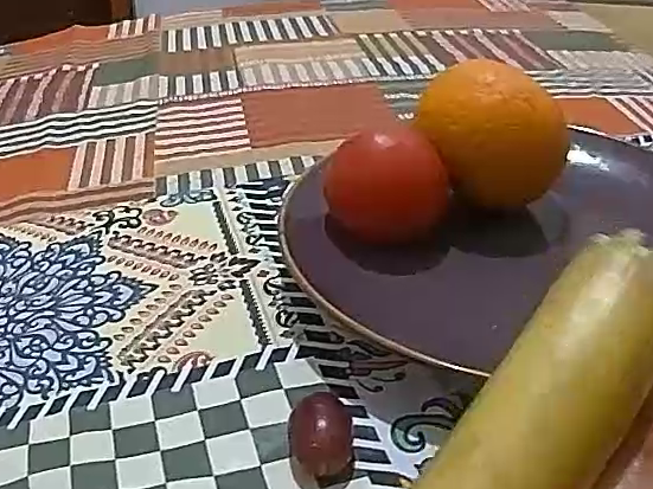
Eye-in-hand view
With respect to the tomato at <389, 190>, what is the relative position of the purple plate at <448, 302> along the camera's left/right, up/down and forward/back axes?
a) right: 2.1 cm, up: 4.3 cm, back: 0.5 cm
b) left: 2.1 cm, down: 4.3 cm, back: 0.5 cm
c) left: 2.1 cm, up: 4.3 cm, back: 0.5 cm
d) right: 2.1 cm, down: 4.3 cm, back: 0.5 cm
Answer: d)
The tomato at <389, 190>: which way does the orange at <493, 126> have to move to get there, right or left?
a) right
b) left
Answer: b)
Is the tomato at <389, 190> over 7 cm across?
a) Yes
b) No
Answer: b)
